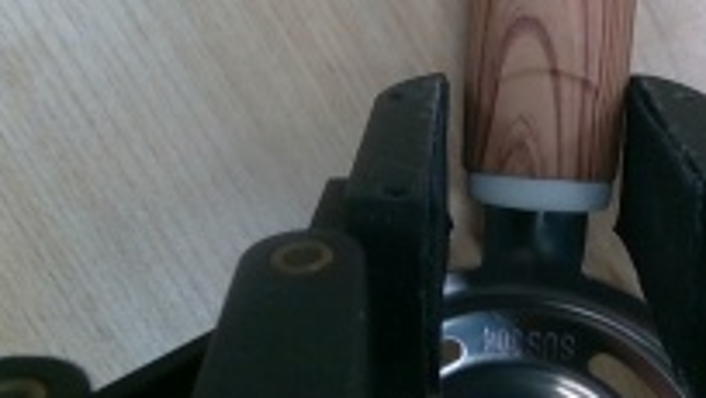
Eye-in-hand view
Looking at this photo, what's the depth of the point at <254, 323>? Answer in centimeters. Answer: Roughly 6.6 centimeters.
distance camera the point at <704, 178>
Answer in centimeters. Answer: The point at <704, 178> sits about 7.0 centimeters away.
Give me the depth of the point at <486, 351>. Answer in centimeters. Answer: About 9.1 centimeters from the camera.
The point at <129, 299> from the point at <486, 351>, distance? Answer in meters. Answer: approx 0.065 meters
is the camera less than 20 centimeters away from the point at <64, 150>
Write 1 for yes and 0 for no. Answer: 1
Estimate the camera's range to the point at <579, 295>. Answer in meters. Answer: It's 0.088 meters away.
